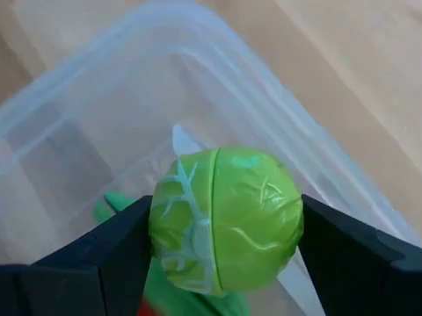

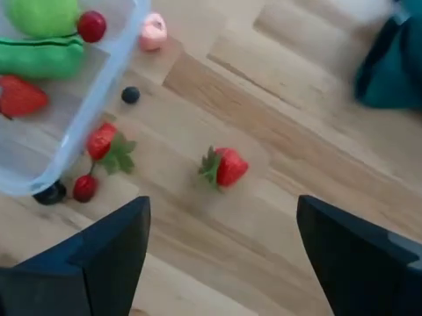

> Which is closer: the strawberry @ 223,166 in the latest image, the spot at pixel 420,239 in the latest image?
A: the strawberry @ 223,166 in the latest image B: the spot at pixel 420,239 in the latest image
A
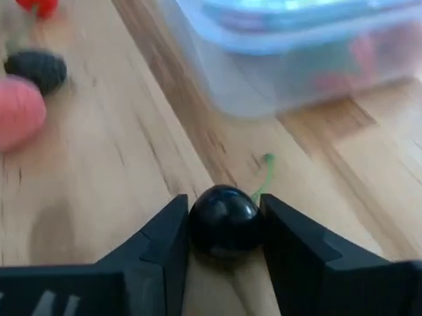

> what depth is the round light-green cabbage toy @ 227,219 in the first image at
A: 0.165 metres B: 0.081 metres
B
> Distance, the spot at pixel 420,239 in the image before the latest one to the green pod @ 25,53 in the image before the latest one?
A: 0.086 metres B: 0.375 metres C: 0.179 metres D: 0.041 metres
B
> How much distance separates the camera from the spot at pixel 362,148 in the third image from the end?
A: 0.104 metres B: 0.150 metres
B
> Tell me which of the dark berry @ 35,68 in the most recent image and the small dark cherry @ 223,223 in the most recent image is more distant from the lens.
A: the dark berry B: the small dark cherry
A
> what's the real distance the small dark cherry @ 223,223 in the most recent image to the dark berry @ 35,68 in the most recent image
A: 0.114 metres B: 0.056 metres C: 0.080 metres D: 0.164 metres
A
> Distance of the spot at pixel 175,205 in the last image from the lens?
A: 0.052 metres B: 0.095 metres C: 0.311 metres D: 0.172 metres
B
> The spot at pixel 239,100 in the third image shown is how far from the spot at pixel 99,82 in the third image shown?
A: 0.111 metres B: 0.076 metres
B
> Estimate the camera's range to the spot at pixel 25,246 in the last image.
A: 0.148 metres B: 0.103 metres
B
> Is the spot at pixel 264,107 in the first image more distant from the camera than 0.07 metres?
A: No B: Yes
B
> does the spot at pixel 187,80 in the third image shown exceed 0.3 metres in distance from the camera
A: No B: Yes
A
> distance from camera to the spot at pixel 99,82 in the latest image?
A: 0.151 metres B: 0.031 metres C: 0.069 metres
A
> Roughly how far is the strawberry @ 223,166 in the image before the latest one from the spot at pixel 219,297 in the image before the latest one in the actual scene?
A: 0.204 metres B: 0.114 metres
B
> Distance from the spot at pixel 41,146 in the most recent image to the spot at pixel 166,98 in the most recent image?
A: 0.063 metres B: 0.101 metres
A
